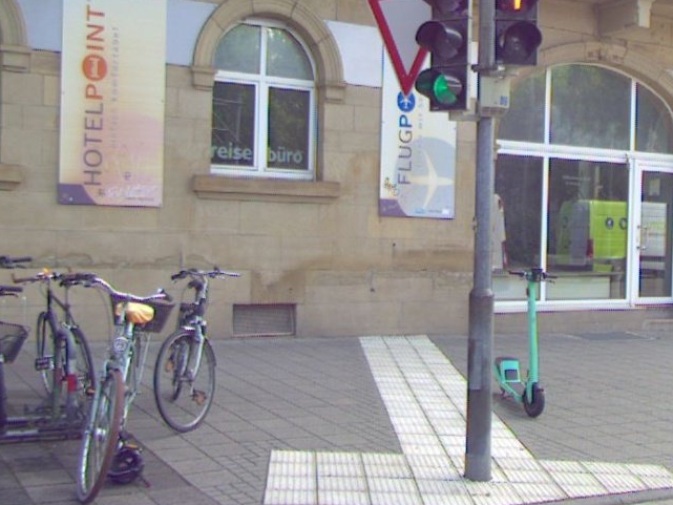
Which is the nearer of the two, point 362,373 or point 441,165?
point 362,373

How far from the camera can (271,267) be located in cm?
1211

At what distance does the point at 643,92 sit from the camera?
1528 cm

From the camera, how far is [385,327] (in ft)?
41.9

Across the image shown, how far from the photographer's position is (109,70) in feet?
36.6

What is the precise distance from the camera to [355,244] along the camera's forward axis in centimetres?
1265

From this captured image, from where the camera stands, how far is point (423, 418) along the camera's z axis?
7779 millimetres

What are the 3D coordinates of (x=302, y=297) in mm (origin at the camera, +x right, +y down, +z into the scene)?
(-376, 514, 12312)

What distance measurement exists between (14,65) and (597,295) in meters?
8.47

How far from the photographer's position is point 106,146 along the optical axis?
1121 cm

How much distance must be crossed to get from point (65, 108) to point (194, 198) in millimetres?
1654

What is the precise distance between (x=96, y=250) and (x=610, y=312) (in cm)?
734

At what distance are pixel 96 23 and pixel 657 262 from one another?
30.2ft

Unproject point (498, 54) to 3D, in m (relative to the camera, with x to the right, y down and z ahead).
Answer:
(0.98, -1.15, 6.15)

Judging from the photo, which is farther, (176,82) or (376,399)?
(176,82)

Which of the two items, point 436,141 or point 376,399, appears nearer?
point 376,399

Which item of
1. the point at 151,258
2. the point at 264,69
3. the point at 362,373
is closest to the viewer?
the point at 362,373

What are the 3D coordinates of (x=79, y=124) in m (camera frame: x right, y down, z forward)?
(-2.68, -1.30, 11.06)

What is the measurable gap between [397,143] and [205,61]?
105 inches

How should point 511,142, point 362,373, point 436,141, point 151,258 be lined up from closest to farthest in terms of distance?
point 362,373, point 151,258, point 436,141, point 511,142

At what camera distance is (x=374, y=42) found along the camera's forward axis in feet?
21.7

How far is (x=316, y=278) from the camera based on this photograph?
12.4 meters

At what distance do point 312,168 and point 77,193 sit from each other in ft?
9.18
